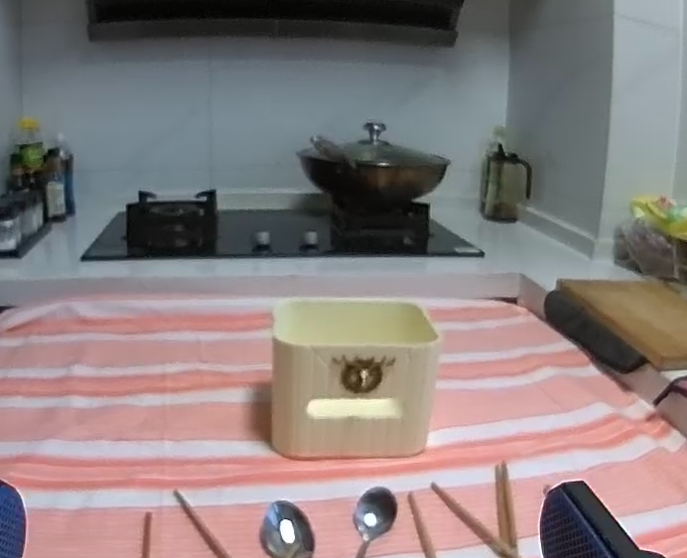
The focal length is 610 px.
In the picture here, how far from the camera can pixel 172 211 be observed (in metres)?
1.226

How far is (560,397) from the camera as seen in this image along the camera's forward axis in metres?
0.727

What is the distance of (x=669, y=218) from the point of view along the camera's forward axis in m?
1.057

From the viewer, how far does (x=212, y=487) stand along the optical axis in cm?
53.7

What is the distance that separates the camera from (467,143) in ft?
5.288

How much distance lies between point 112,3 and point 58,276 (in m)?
0.693

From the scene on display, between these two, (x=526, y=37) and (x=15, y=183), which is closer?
(x=15, y=183)

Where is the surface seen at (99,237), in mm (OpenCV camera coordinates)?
(-487, -87, 1164)

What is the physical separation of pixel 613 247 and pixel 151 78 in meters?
1.142

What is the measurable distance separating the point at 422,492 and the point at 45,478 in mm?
361

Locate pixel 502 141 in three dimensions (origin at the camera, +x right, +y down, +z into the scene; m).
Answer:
(0.429, -0.368, 1.579)

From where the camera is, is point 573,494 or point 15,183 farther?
point 15,183

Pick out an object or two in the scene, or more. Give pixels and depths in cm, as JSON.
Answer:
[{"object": "table", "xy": [49, 407], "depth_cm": 64.2}, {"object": "cream ribbed plastic box", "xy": [352, 375], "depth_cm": 57.2}]

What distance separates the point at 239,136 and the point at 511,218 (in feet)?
2.367

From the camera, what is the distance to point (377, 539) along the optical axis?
0.483 metres

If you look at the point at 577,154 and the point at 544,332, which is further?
the point at 577,154

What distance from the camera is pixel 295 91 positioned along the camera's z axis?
1492 millimetres

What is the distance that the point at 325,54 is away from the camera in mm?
1479
